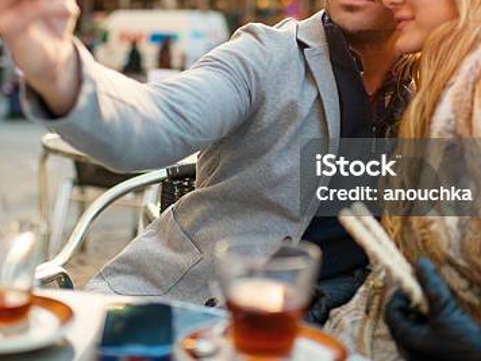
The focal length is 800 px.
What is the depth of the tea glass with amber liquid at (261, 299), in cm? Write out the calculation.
Opposite edges: (265, 241), (265, 357)
Physical size: about 15.9 cm
Size in pixels = 357 - 241 = 116 px
Depth = focal length * physical size / size in pixels = 800 * 15.9 / 116 = 109.7 cm
